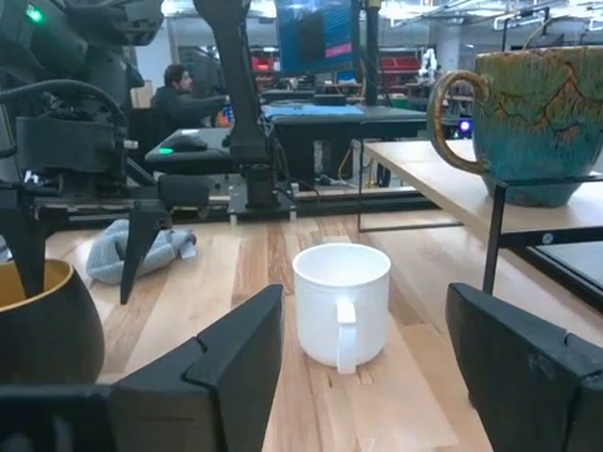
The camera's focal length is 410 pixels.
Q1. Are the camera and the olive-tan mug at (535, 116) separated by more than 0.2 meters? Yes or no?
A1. yes

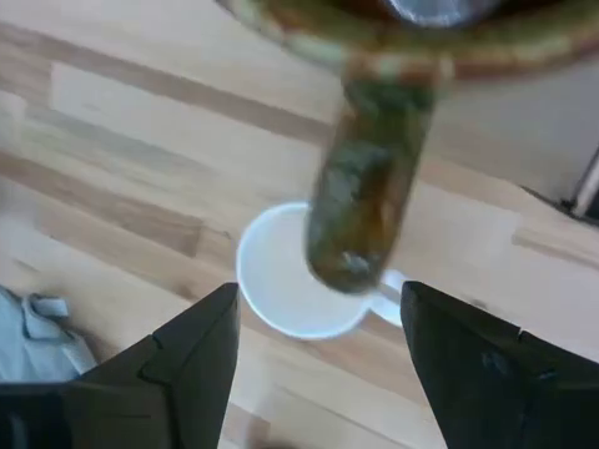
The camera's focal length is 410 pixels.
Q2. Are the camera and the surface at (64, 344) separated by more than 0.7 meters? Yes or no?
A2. no

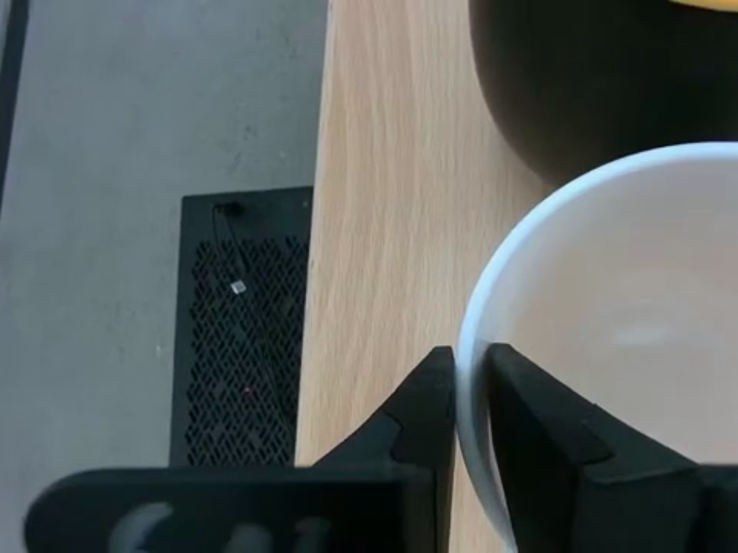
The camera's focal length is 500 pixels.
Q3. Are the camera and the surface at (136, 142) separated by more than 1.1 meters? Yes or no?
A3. yes

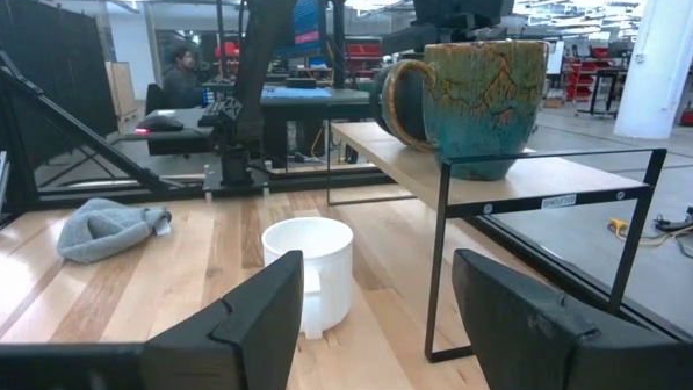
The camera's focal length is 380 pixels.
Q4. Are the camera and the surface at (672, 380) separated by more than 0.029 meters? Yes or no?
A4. yes

